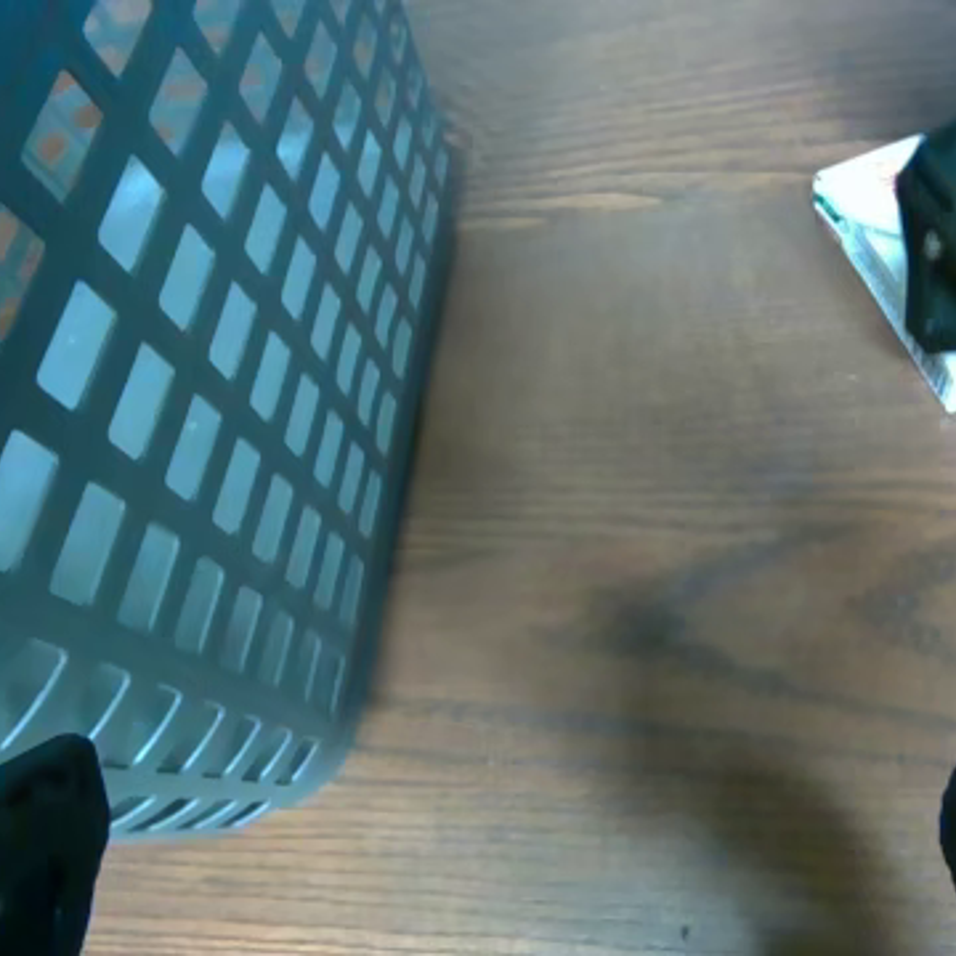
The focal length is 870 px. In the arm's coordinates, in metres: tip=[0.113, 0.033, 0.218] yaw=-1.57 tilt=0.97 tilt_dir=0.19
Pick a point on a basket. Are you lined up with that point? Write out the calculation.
Basket: at (65, 399)
Where the gripper would land if lowered vertically: (695, 888)
Offset right in the picture: about -0.101 m
Offset up in the picture: about 0.079 m
Picture right, in the arm's axes = (cos(yaw), sin(yaw)) = (cos(-1.57), sin(-1.57)) = (0.001, -1.000)
Picture up, in the arm's axes = (-sin(yaw), cos(yaw)) = (1.000, 0.001)
Move = offset right * picture right + offset up * picture up = -0.101 * (0.001, -1.000) + 0.079 * (1.000, 0.001) = (0.079, 0.101) m
Target = tip + move = (0.113, 0.033) + (0.079, 0.101) = (0.192, 0.134) m
Distance to move = sqrt(0.079^2 + 0.101^2) = 0.128 m
Lined up (within 0.02 m)? 0.128 >= 0.02, so no
